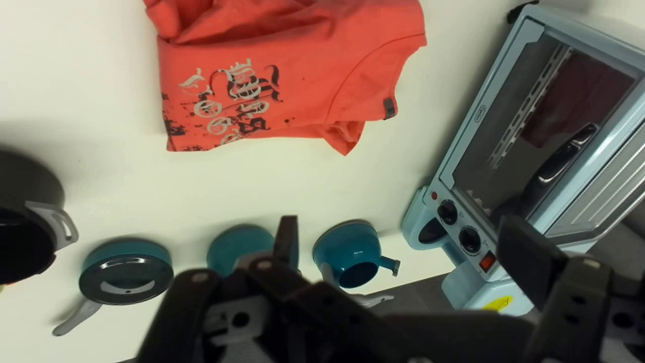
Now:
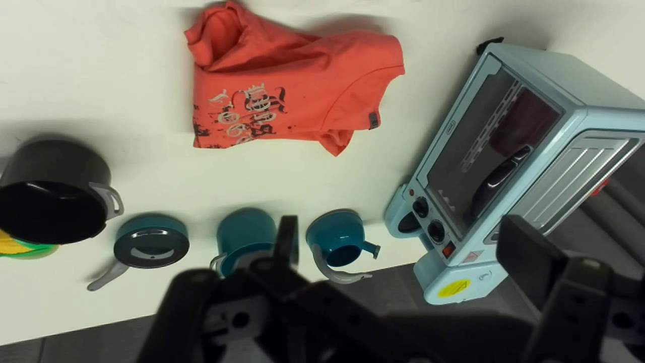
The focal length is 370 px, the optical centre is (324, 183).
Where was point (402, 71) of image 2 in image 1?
[423, 42]
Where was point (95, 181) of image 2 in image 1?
[38, 200]
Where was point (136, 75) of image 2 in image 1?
[83, 58]
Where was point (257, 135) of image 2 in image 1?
[246, 132]
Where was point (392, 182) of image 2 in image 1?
[410, 186]
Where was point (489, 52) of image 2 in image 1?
[526, 15]
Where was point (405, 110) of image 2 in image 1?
[424, 97]
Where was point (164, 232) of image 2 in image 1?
[141, 260]
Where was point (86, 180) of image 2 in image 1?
[23, 199]
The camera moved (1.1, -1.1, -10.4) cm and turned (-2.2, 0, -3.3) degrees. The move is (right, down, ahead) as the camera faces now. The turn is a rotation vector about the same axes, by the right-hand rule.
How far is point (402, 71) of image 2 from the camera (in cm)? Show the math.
Match in image 1: (423, 42)
Lens distortion: small
Without the rotation = (423, 42) rotated by (2.2, 0, 3.3) degrees = (433, 32)
Disparity in y = 32 - 71 = -39 px
Pixels from centre = 32 - 183 = -151 px
Depth = (focal length · move down - pixels from centre · move ahead) / disparity = (370 · (-1.1) - (-151) · (-10.4)) / (-39) = (-407 - 1570.4) / (-39) = -1977.4 / (-39) = 50.7 cm
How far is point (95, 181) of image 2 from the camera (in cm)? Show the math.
Match in image 1: (38, 200)
Lens distortion: small
Without the rotation = (38, 200) rotated by (2.2, 0, 3.3) degrees = (38, 169)
Disparity in x = 38 - 95 = -57 px
Pixels from centre = 38 - 324 = -286 px
Depth = (focal length · move right - pixels from centre · move ahead) / disparity = (370 · 1.1 - (-286) · (-10.4)) / (-57) = (407 - 2974.4) / (-57) = -2567.4 / (-57) = 45.0 cm
